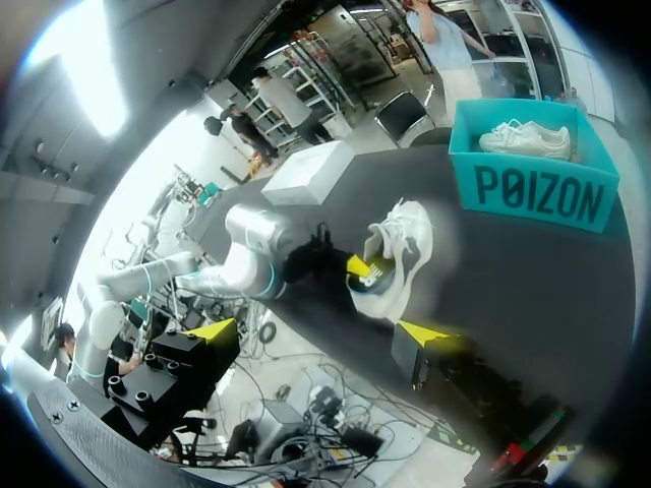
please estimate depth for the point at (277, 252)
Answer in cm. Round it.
Roughly 43 cm
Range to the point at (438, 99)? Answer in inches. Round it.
Roughly 87 in
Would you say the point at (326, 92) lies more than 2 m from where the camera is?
Yes
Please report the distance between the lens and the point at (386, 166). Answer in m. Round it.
Roughly 0.69 m
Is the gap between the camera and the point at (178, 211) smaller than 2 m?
No
